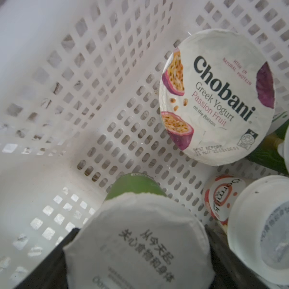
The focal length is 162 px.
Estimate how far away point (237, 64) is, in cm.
12.0
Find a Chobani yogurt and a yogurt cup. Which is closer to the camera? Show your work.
Chobani yogurt: pixel (217, 97), depth ≈ 12.1 cm
Yogurt cup: pixel (137, 246), depth ≈ 7.0 cm
Compare the depths: 7.0 < 12.1
Closer to the camera: yogurt cup
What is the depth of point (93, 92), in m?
0.123
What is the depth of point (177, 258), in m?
0.072
